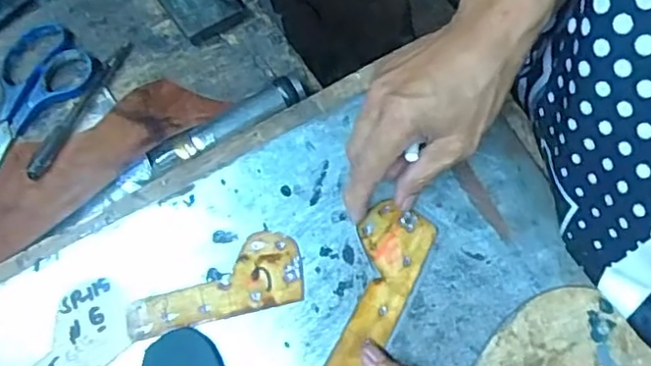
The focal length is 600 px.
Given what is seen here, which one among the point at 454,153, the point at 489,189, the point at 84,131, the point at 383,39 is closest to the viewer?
the point at 454,153

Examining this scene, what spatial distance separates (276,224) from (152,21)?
216 mm

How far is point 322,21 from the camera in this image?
159.1 centimetres

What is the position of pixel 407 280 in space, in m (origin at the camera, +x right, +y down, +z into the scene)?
(0.055, 0.065, 0.397)

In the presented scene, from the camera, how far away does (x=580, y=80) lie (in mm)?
312

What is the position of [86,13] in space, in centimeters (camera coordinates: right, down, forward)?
(-20.0, -14.2, 50.1)

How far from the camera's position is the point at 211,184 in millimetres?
420

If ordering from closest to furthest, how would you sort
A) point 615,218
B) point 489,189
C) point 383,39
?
point 615,218
point 489,189
point 383,39

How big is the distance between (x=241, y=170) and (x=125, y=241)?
93 millimetres

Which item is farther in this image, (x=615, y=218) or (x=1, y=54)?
(x=1, y=54)

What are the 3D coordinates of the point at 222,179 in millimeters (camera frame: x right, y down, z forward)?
(-73, -3, 420)

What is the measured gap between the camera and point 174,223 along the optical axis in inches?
16.22

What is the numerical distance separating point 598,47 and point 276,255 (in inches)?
9.14

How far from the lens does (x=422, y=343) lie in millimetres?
387

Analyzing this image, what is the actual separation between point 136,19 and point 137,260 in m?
0.213

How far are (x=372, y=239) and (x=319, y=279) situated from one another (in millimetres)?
45

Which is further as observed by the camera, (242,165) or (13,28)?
(13,28)

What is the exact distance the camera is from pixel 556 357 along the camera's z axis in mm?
381

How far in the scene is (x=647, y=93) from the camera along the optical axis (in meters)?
0.283

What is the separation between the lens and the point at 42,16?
0.498 m

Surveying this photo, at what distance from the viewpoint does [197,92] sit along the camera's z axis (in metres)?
0.475

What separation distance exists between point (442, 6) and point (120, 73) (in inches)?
51.98
